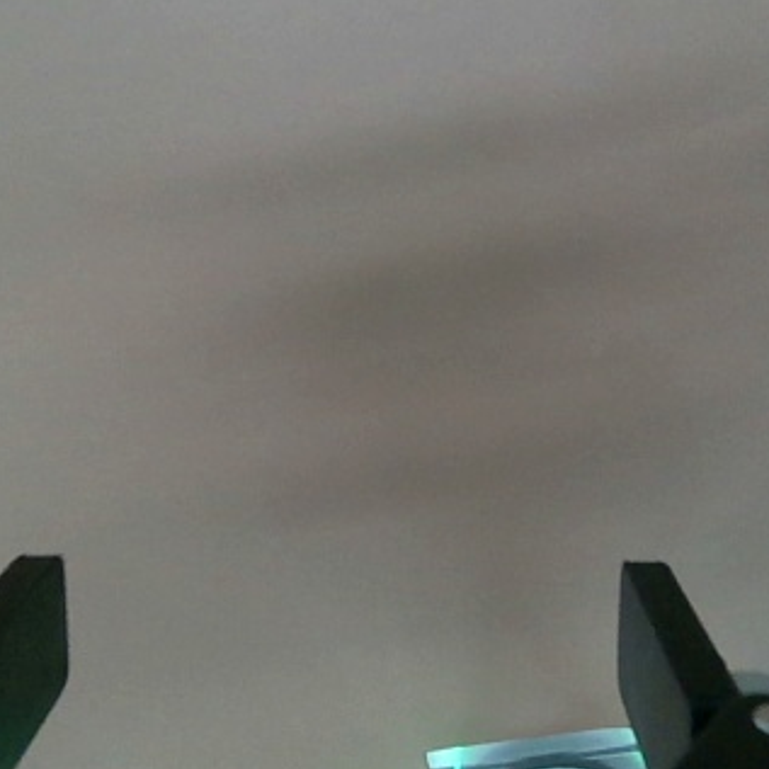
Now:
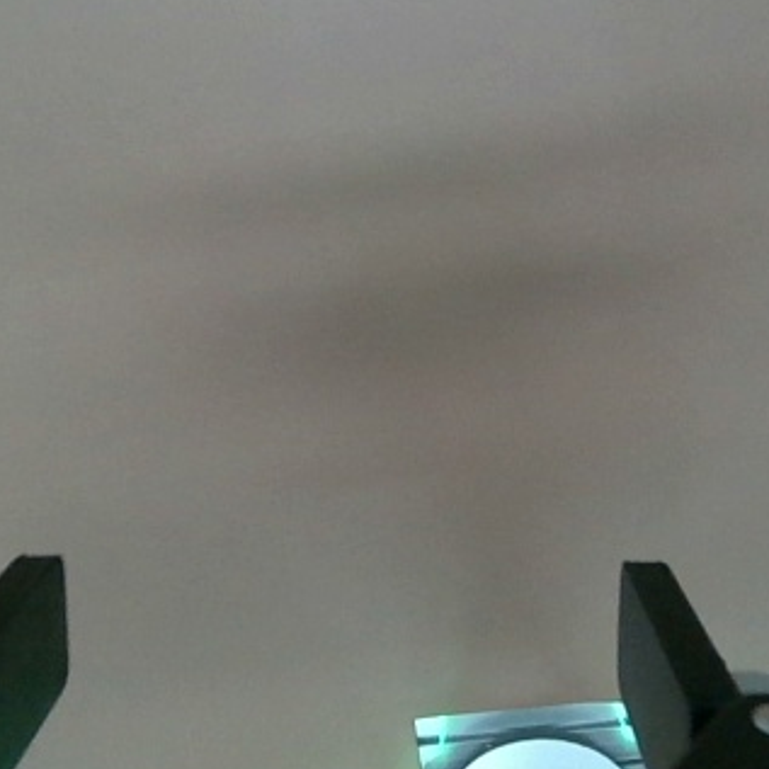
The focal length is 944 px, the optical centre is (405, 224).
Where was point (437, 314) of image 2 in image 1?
[424, 341]
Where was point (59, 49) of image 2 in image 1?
[19, 92]
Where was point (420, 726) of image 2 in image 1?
[433, 758]
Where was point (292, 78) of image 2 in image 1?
[259, 109]
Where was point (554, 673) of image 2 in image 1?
[566, 696]
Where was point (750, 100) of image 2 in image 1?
[735, 106]
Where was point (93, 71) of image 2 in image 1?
[55, 112]
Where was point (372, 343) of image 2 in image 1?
[359, 373]
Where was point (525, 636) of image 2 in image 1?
[534, 661]
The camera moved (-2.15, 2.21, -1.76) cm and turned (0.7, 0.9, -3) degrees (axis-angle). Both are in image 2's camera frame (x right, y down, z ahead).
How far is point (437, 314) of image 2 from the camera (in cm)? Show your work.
Match in image 1: (424, 341)
Lens distortion: small
Without the rotation = (424, 341) rotated by (-0.7, -0.9, 3) degrees = (403, 353)
Parallax in y = 353 - 314 = 39 px
Pixels from centre = 353 - 224 = 129 px
Depth = (focal length · move down - pixels from centre · move ahead) / parallax = (944 · 2.21 - 129 · (-1.76)) / 39 = (2086.24 - (-227.04)) / 39 = 2313.28 / 39 = 59.3 cm
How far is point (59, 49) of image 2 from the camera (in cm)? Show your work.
Match in image 1: (19, 92)
Lens distortion: small
Without the rotation = (19, 92) rotated by (-0.7, -0.9, 3) degrees = (9, 82)
Parallax in x = 9 - 59 = -50 px
Pixels from centre = 9 - 405 = -396 px
Depth = (focal length · move right - pixels from centre · move ahead) / parallax = (944 · (-2.15) - (-396) · (-1.76)) / (-50) = (-2029.6 - 696.96) / (-50) = -2726.56 / (-50) = 54.5 cm
